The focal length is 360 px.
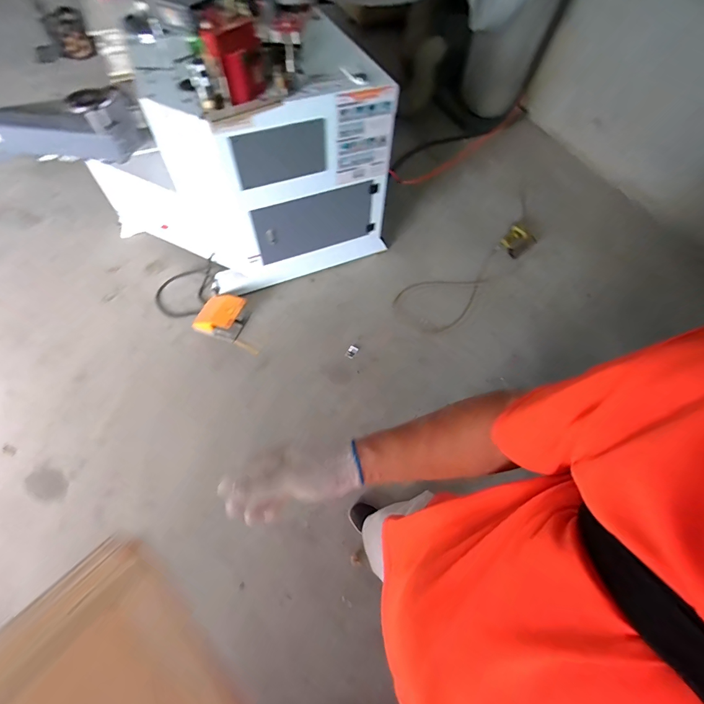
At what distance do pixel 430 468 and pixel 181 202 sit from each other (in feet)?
5.50

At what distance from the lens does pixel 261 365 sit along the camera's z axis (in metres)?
1.67

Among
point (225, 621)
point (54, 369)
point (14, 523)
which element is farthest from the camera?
point (54, 369)

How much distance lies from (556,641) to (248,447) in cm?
140.1

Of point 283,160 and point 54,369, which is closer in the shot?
point 283,160

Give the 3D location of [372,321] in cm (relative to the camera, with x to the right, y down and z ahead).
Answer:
(10.2, -15.6, 181.2)

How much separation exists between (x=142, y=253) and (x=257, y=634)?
72.39 inches

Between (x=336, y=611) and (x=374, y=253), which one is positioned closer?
(x=336, y=611)

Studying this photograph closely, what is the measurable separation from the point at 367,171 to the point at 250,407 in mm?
1169

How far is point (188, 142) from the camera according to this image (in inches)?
51.55

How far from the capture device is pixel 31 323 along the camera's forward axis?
168.9cm

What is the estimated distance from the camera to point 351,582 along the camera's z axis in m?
1.25

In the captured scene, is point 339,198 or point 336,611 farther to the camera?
point 339,198

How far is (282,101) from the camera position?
1242mm

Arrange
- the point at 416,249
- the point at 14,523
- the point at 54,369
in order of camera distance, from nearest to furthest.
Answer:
the point at 14,523 → the point at 54,369 → the point at 416,249

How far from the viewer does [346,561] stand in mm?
1267

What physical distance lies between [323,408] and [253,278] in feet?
2.52

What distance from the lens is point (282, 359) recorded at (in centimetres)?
168.0

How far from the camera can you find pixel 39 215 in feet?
6.91

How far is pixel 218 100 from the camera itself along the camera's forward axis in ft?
3.92

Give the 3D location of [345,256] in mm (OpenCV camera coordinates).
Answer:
(-36, -529, 1981)

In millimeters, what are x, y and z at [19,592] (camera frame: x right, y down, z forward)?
(-1125, 812, 1206)

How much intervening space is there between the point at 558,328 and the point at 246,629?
73.08 inches
